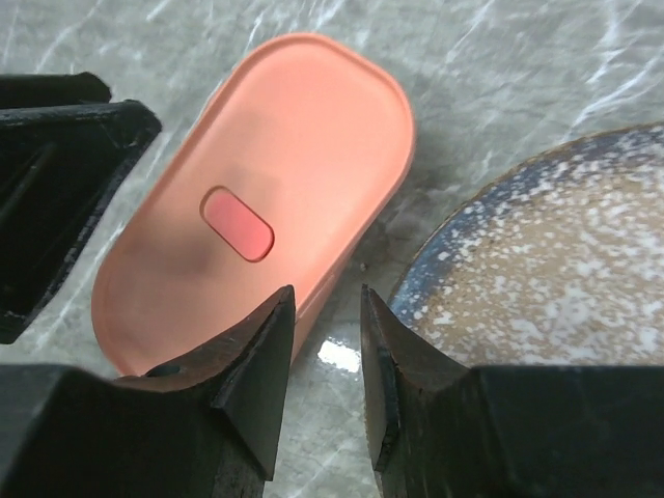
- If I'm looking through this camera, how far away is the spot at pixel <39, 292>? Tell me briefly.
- 12.6 cm or so.
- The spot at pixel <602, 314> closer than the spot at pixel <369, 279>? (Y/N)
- Y
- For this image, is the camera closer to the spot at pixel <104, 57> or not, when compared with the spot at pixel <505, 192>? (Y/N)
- N
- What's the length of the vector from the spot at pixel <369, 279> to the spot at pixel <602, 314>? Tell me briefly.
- About 11.7 cm.
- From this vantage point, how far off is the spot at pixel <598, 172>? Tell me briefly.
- 19.4 cm.
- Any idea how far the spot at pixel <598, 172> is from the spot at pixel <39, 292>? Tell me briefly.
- Estimated: 23.3 cm.
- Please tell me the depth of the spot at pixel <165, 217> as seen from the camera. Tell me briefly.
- The camera is 20.0 cm from the spot at pixel <165, 217>.
